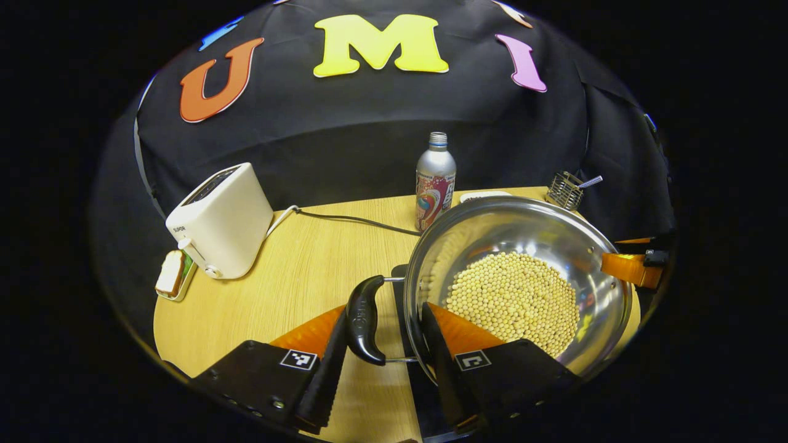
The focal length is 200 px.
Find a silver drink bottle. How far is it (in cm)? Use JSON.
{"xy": [434, 181], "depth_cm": 28.9}
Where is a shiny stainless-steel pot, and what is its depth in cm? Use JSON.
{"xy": [492, 227], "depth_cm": 21.0}
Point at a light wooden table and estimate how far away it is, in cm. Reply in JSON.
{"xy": [295, 277], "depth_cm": 28.2}
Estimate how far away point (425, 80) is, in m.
0.392
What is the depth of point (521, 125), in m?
0.443
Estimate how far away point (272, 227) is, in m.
0.378
